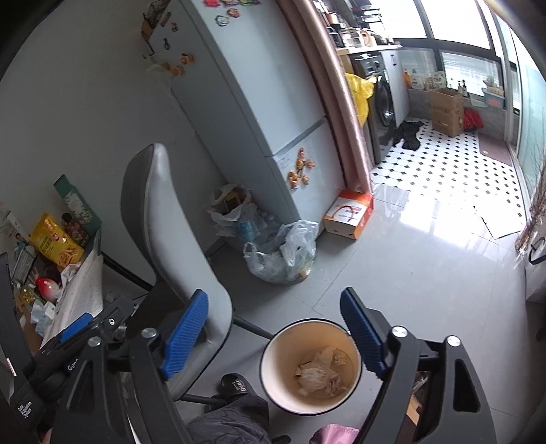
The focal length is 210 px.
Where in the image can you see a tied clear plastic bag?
(283, 252)

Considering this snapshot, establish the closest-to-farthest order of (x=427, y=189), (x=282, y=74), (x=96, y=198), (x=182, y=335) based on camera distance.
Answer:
(x=182, y=335)
(x=282, y=74)
(x=96, y=198)
(x=427, y=189)

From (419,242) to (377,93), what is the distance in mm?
1070

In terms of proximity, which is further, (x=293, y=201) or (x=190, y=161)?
(x=190, y=161)

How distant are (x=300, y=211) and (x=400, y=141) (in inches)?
55.31

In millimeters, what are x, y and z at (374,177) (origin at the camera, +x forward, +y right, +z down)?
(1368, 739, -415)

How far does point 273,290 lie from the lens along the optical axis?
42.25 inches

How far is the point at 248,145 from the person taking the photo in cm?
83.7

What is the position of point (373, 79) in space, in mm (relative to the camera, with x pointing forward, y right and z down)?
(935, 629, -971)

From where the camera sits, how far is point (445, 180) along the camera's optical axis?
1.061m

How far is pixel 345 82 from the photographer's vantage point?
767 mm

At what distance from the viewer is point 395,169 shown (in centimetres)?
133.5

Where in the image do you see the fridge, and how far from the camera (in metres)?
(245,102), 0.646 metres

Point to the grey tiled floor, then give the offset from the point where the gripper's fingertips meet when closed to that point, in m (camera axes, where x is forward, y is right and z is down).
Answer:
(392, 273), offset (0.736, 0.562, 0.146)

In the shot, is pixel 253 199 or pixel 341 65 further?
pixel 253 199

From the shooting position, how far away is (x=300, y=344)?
21.66 inches

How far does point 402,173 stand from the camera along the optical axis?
4.198 ft

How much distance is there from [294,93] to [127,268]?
128.3 cm

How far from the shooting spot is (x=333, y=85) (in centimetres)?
76.8

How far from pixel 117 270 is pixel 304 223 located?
1.018m
